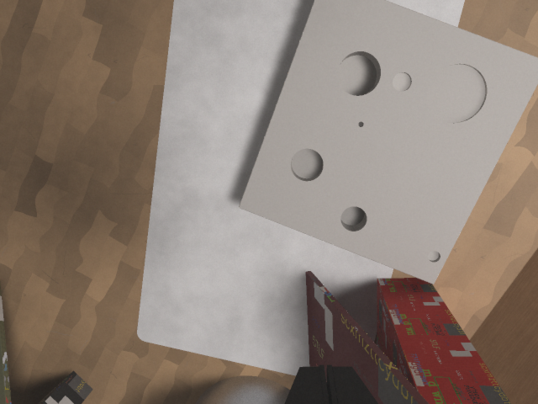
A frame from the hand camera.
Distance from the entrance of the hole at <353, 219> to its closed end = 1.9 cm
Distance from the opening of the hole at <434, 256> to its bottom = 0.4 cm
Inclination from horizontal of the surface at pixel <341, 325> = 71°
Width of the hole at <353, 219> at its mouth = 2.2 cm
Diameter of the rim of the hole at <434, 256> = 1.0 cm
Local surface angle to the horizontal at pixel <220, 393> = 84°
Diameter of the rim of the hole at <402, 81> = 1.5 cm
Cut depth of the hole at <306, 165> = 1.3 cm
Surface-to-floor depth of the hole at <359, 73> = 2.5 cm
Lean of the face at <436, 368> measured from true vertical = 0°
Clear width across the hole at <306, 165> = 2.8 cm
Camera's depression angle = 76°
